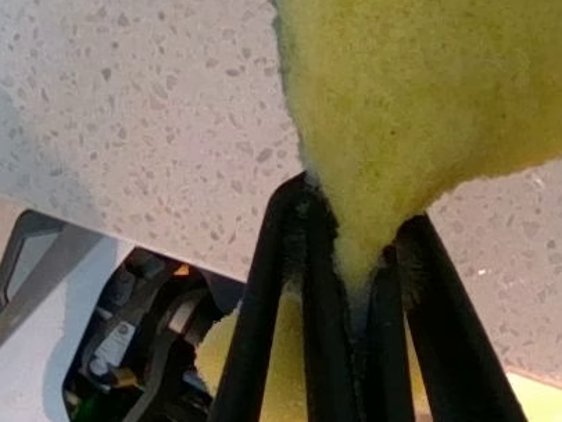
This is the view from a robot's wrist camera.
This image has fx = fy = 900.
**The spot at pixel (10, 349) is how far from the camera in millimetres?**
1070mm

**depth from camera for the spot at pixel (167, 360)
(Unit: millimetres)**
1016mm

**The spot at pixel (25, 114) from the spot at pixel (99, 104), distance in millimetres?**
28mm

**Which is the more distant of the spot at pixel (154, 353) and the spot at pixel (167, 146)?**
the spot at pixel (154, 353)

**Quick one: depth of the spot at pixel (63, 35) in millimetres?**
290mm

